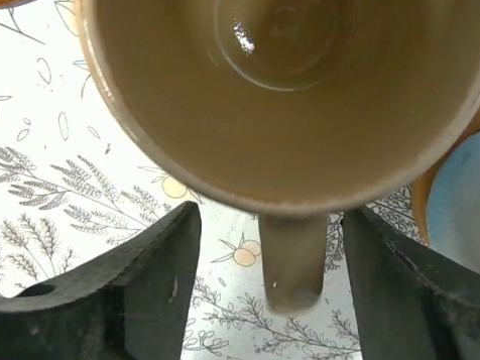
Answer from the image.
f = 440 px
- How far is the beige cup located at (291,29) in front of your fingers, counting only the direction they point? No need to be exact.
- 5 cm
